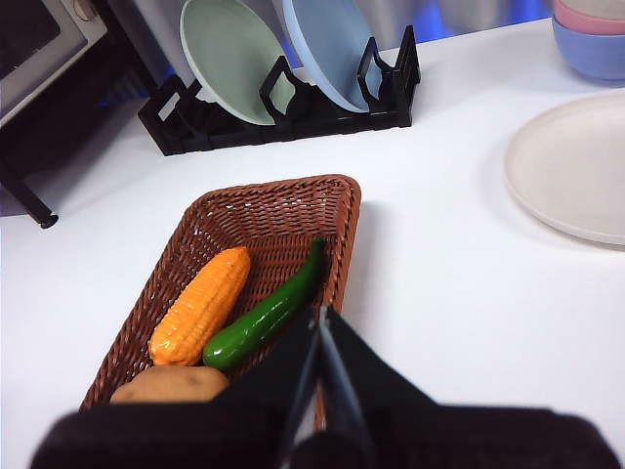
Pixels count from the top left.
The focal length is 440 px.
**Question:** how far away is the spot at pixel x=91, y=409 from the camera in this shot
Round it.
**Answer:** 2in.

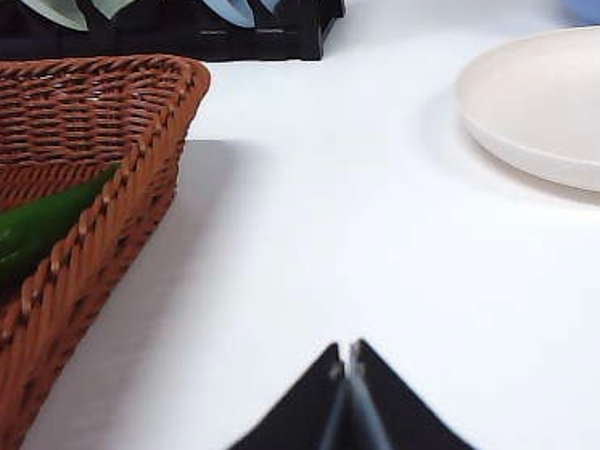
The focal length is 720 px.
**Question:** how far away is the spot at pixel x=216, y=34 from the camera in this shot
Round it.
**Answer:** 23in.

